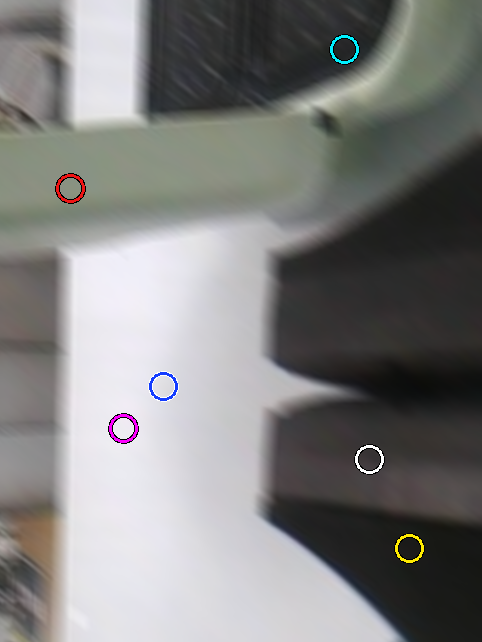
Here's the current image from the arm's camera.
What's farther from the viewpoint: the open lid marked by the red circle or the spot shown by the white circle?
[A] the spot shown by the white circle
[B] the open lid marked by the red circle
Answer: [B]
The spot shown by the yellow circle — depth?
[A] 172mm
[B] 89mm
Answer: [B]
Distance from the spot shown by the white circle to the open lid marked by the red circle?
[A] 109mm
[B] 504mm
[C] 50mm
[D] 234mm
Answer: [D]
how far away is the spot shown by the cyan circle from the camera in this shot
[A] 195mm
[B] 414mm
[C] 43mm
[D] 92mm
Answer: [B]
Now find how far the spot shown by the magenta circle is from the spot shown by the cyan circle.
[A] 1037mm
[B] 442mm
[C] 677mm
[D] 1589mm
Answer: [B]
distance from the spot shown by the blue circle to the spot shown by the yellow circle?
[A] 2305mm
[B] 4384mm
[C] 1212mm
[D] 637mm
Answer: [D]
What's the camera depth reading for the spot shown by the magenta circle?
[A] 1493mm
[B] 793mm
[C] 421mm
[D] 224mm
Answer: [B]
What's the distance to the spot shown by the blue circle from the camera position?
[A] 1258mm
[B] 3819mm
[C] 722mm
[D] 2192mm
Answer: [C]
